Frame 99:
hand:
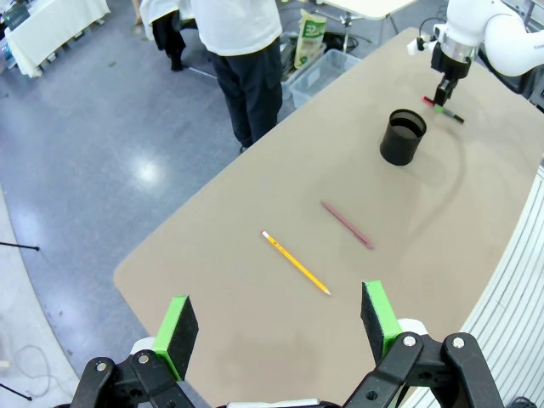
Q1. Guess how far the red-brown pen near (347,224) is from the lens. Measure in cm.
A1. 60.8 centimeters

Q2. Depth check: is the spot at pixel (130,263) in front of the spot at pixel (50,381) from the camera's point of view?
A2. yep

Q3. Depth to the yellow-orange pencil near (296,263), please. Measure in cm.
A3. 58.1 centimeters

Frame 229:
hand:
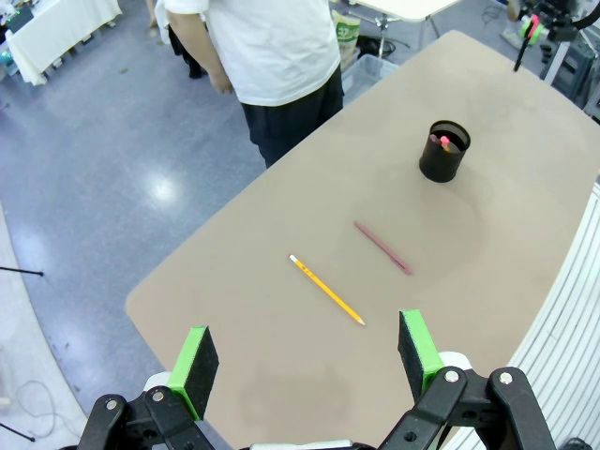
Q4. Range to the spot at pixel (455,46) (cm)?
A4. 84.6 centimeters

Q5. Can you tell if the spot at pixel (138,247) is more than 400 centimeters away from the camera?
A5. nope

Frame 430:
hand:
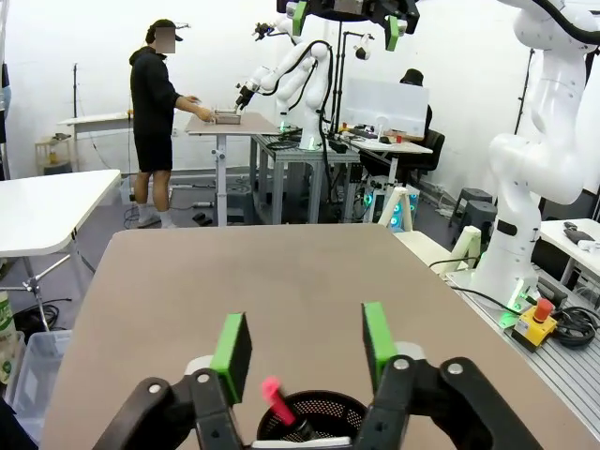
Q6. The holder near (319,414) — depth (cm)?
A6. 23.2 centimeters

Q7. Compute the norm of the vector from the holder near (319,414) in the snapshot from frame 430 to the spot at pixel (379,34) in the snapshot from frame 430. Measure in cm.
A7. 443.8 centimeters

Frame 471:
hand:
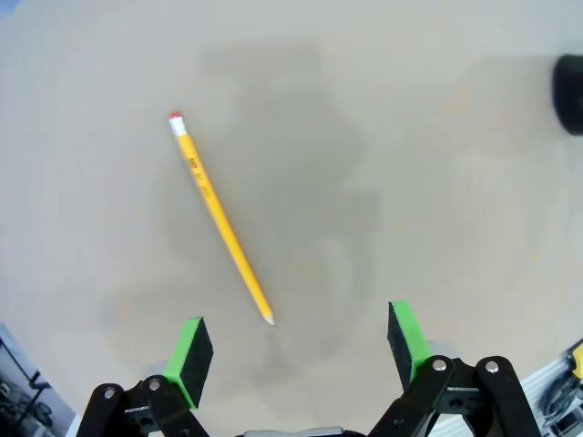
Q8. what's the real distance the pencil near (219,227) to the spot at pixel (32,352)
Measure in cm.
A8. 29.4 centimeters

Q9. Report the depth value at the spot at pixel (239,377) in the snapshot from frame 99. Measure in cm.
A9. 50.1 centimeters

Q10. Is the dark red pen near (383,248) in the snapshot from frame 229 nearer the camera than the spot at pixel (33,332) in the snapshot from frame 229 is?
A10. yep

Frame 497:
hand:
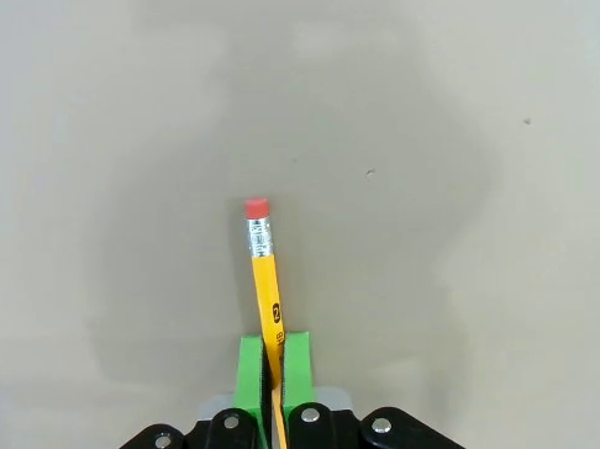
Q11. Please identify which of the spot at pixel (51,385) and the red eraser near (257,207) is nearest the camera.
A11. the red eraser near (257,207)

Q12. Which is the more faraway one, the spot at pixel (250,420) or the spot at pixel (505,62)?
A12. the spot at pixel (505,62)

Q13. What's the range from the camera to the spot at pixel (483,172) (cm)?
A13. 14.2 centimeters

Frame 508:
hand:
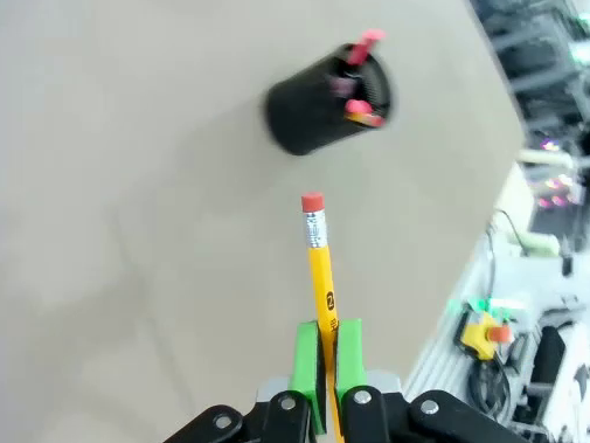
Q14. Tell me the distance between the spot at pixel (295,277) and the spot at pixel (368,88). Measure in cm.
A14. 19.9 centimeters

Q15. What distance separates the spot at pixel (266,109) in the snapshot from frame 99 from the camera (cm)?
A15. 129.2 centimeters

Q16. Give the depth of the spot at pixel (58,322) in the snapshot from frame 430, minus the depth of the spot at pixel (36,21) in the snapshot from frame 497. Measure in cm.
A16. 138.1 centimeters

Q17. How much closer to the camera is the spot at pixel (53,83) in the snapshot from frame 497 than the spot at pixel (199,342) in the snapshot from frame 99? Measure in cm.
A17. 40.8 centimeters

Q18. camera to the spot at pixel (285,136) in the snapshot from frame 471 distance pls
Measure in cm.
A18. 22.4 centimeters

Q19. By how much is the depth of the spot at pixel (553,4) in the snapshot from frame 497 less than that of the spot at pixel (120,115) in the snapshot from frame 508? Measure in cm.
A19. 20.3 centimeters

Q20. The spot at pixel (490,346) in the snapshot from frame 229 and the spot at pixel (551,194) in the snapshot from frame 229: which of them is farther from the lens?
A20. the spot at pixel (551,194) in the snapshot from frame 229

